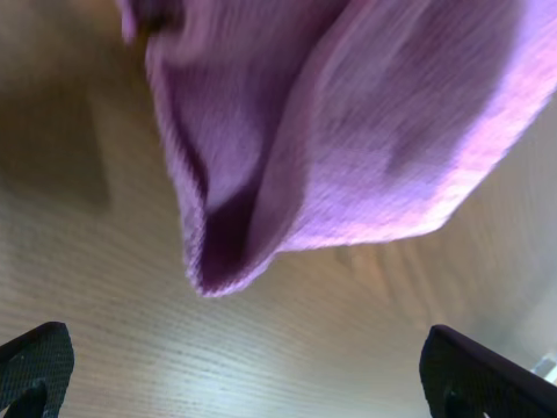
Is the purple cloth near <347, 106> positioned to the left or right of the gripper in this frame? Right, that's it.
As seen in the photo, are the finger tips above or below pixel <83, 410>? The finger tips appear above pixel <83, 410> in the photo.
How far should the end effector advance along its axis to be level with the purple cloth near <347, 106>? The purple cloth near <347, 106>: 40mm.
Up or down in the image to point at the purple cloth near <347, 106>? It has to go up to point at the purple cloth near <347, 106>.
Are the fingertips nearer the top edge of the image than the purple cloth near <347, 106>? No.
